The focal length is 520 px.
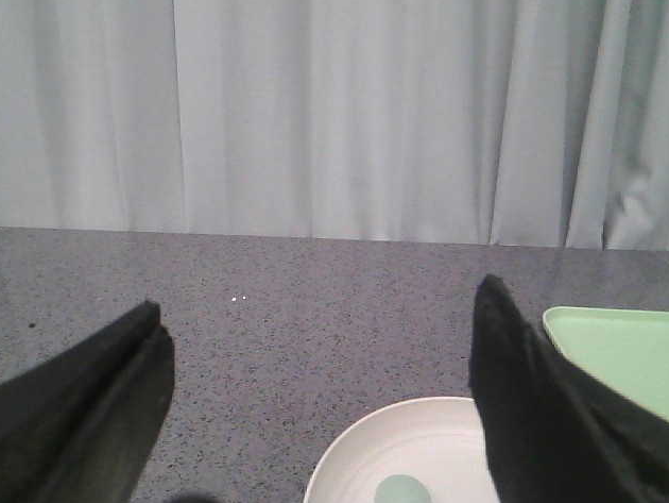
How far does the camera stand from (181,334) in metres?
0.533

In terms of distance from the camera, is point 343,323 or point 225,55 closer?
point 343,323

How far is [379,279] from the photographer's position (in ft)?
2.151

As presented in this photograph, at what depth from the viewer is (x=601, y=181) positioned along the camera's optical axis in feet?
2.378

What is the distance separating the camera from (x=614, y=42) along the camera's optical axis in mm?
638

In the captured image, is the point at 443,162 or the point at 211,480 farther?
the point at 443,162

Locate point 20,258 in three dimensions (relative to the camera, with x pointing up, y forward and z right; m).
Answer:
(-0.009, 0.674, -0.402)

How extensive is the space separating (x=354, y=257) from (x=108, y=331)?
624mm

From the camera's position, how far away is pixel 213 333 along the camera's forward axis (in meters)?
0.538

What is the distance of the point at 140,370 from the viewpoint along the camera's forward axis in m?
0.092

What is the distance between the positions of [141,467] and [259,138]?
647 mm

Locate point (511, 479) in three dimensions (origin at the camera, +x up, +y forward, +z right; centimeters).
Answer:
(-4.0, 9.4, 3.1)

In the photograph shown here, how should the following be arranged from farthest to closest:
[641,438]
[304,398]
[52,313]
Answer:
[52,313] > [304,398] > [641,438]

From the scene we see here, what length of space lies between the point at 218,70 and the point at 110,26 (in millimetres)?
141

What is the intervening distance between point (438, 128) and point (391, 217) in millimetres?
144

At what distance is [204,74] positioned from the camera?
67.5cm

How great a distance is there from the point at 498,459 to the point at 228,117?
2.169 ft

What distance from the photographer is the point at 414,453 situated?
15.50 inches

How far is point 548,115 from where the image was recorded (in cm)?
67.9

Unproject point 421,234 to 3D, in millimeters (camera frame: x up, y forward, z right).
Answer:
(25, 768, 128)

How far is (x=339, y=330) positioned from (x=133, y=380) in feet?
1.528

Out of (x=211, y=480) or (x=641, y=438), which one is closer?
(x=641, y=438)

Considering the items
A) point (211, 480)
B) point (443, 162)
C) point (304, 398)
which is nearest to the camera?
point (211, 480)
